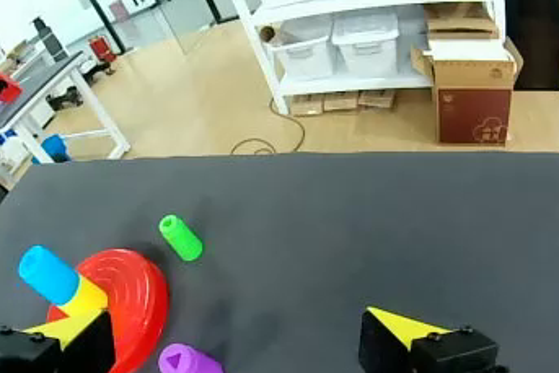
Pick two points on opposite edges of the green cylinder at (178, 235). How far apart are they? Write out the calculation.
Physical size: about 5.9 cm
Opposite edges: (163, 217), (198, 258)
Size in pixels = sqrt((198 - 163)^2 + (258 - 217)^2) = 54 px
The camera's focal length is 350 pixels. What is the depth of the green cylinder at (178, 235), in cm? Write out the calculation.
Distance from the camera = focal length * physical size / size in pixels = 350 * 5.9 / 54 = 38.2 cm
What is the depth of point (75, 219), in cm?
52.6
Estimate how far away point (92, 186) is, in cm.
57.7
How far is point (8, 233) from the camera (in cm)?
59.9
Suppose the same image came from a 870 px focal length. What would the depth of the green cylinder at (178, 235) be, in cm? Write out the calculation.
Distance from the camera = focal length * physical size / size in pixels = 870 * 5.9 / 54 = 95.1 cm
